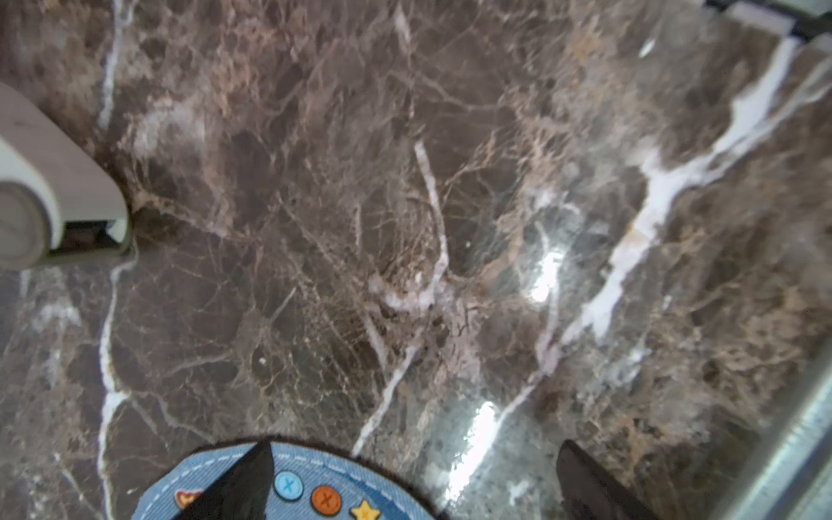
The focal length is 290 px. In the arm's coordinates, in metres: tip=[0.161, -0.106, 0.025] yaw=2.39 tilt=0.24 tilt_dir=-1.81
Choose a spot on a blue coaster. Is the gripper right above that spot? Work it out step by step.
Blue coaster: pixel (322, 486)
Where the gripper would land: (431, 388)
Offset right in the picture ≈ -0.045 m
Offset up in the picture ≈ -0.043 m
Picture right, in the arm's axes = (cos(yaw), sin(yaw)) = (cos(2.39), sin(2.39)) = (-0.731, 0.683)
Picture up, in the arm's axes = (-sin(yaw), cos(yaw)) = (-0.683, -0.731)
Move = offset right × picture right + offset up × picture up = -0.045 × (-0.731, 0.683) + (-0.043) × (-0.683, -0.731) = (0.062, 0.001) m
Goal = tip + move = (0.161, -0.106) + (0.062, 0.001) = (0.223, -0.105) m
Length of the move = √(0.062² + 0.001²) = 0.062 m
Lined up (within 0.02 m)? 0.062 ≥ 0.02, so no
